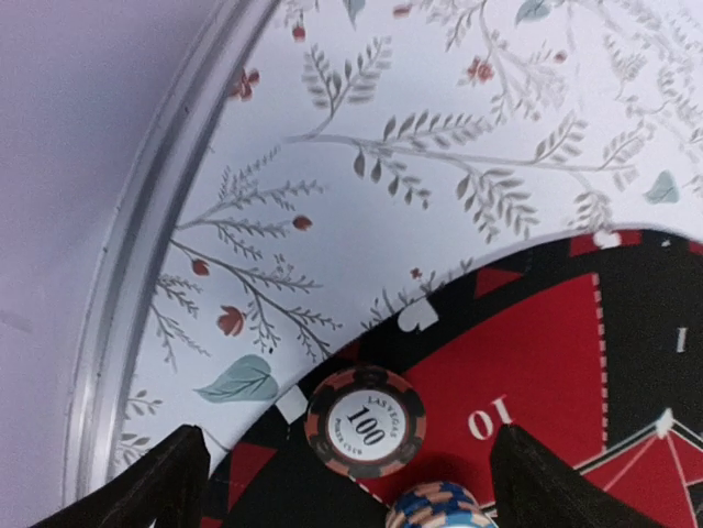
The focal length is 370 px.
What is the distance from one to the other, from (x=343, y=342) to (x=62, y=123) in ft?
0.505

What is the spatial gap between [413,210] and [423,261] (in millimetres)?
20

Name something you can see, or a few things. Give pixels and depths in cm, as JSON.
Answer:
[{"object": "blue-and-orange chip", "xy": [439, 509], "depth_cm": 11.5}]

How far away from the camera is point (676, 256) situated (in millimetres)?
142

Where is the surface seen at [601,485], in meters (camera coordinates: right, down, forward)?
(0.125, 0.112, 0.133)

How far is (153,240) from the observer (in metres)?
0.151

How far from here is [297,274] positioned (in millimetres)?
141

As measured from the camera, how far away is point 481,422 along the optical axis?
0.135 metres

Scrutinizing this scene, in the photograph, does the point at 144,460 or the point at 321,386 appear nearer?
the point at 144,460

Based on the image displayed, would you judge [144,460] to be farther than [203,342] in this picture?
No

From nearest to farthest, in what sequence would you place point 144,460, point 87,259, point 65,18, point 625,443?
point 144,460, point 65,18, point 625,443, point 87,259

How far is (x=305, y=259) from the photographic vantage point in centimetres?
14.1

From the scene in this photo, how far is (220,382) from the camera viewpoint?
0.137m

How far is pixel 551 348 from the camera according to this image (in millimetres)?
138

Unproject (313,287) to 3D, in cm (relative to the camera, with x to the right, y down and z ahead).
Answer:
(-1.3, 1.1, 14.0)

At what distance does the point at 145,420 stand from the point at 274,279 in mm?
85

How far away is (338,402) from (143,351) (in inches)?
3.37

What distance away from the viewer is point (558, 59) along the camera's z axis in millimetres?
151
